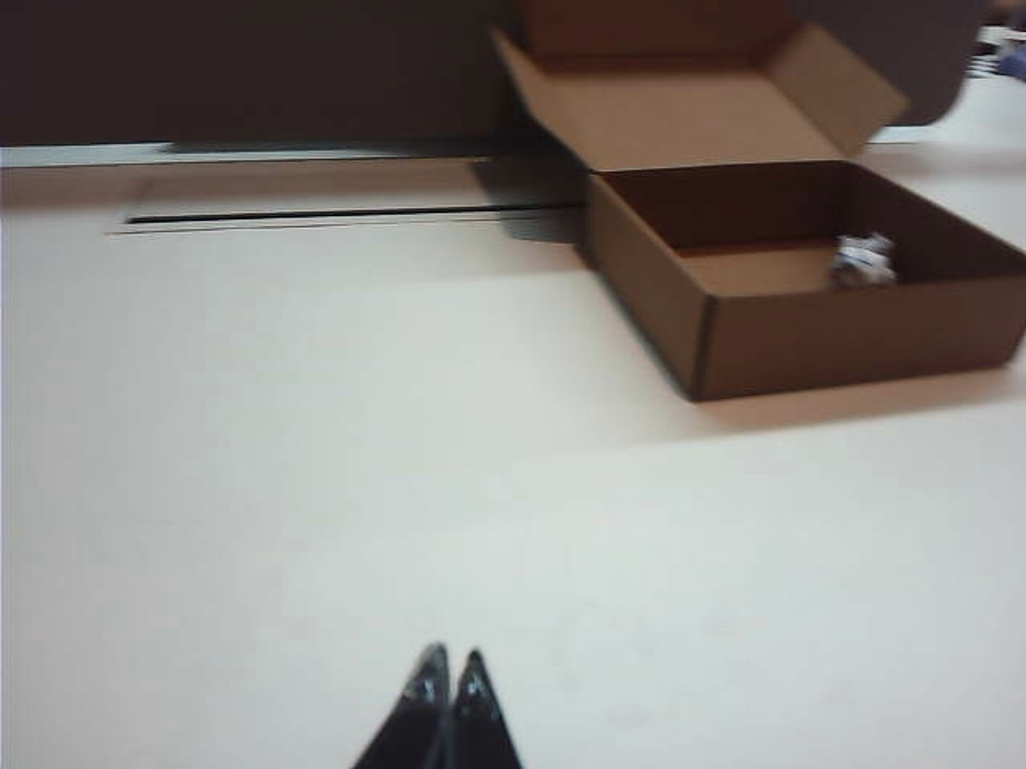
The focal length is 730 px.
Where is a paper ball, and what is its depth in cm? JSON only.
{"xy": [864, 258], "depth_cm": 47.1}
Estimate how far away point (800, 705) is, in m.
0.246
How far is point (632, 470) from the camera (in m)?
0.342
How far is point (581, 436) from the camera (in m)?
0.361
